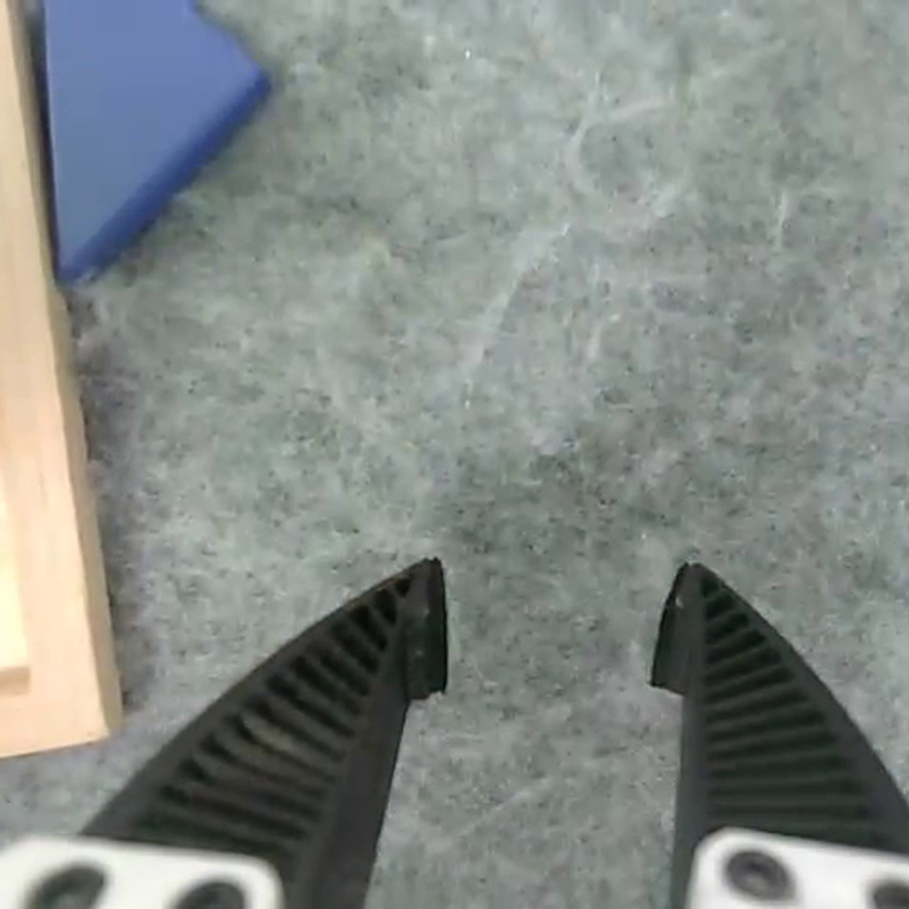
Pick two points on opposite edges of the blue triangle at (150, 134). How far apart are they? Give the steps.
Physical size: about 2.9 cm
Edges: (50, 141), (235, 129)
Apparent size = sqrt((235 - 50)^2 + (141 - 129)^2) = 185 px
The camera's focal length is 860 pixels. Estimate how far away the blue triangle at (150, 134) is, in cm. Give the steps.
Distance from the camera = focal length * physical size / apparent size = 860 * 2.9 / 185 = 13.5 cm
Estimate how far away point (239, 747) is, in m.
0.090
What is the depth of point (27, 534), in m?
0.134
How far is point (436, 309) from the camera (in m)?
0.150
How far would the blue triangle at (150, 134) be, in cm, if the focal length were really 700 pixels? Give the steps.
Distance from the camera = focal length * physical size / apparent size = 700 * 2.9 / 185 = 11.0 cm
